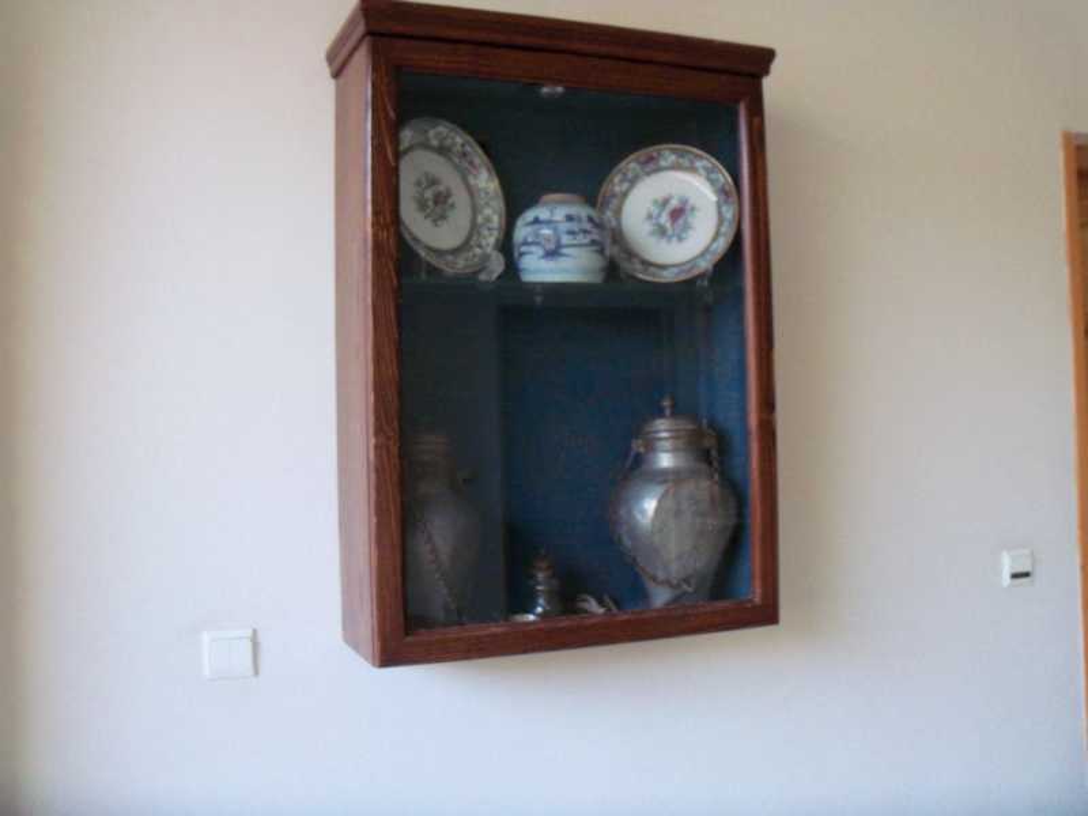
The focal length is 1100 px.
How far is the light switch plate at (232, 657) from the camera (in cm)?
184.8
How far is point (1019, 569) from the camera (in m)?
2.481
